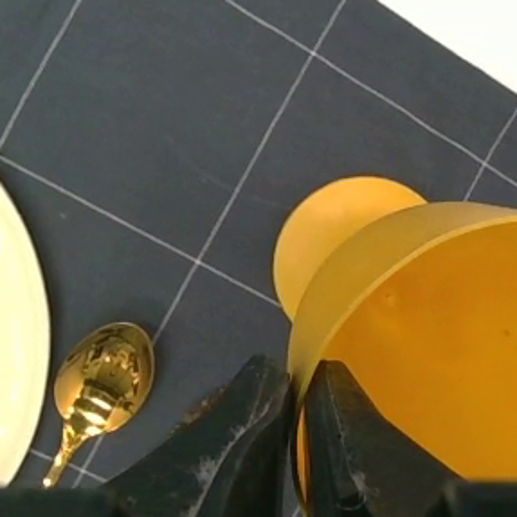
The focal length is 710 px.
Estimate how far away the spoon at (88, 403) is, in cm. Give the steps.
Physical size: about 3.0 cm
Edge pixels: (57, 373), (115, 430)
Size in pixels = sqrt((115 - 57)^2 + (430 - 373)^2) = 81 px
Depth = focal length * physical size / size in pixels = 710 * 3.0 / 81 = 26.3 cm
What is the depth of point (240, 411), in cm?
10.4
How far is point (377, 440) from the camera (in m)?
0.094
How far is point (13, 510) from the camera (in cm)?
3.2
